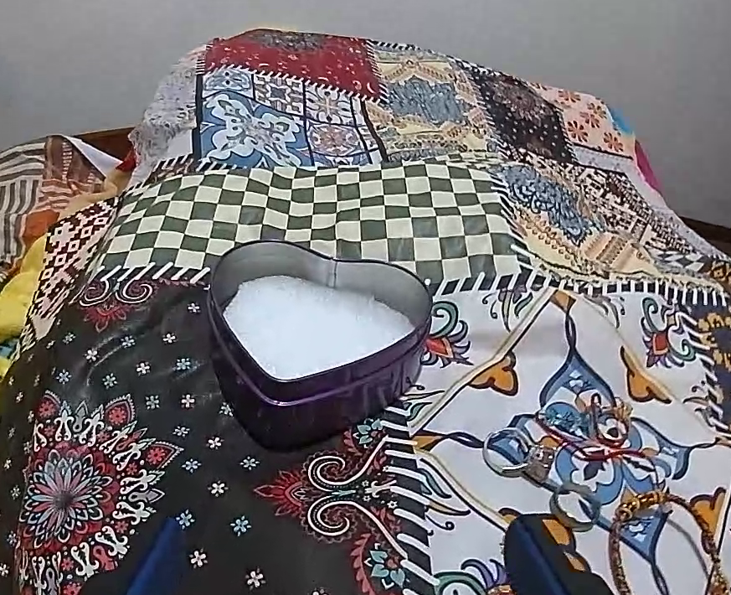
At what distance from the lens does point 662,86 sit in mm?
1478

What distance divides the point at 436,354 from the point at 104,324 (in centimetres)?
16.4

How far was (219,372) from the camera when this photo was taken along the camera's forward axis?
0.21 meters

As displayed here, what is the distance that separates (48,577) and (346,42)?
0.77 meters

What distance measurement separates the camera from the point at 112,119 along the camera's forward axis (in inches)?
52.76

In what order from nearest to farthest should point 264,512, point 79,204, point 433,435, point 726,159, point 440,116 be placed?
point 264,512
point 433,435
point 79,204
point 440,116
point 726,159

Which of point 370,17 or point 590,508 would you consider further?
point 370,17

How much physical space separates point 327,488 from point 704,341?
248mm

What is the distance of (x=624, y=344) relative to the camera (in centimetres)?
25.4

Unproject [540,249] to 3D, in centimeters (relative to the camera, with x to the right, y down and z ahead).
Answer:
(10.4, -3.1, 29.5)

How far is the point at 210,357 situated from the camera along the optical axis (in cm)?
22.4

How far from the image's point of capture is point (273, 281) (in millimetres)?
247

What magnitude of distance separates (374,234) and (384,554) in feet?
0.61

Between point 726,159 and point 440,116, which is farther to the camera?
point 726,159

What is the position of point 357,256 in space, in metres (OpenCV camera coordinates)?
(-0.004, -0.023, 0.287)

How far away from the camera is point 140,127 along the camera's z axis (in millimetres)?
543

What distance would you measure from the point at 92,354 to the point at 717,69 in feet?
6.77

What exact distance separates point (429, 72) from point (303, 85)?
21.3cm

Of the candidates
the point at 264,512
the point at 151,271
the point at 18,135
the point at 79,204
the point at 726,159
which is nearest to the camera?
the point at 264,512

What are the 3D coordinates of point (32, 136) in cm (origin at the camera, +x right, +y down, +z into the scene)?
(-100.2, -54.6, 129.4)

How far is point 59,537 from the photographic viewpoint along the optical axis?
153 mm

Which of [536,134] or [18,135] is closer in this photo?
[536,134]

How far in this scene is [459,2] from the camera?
1.29m
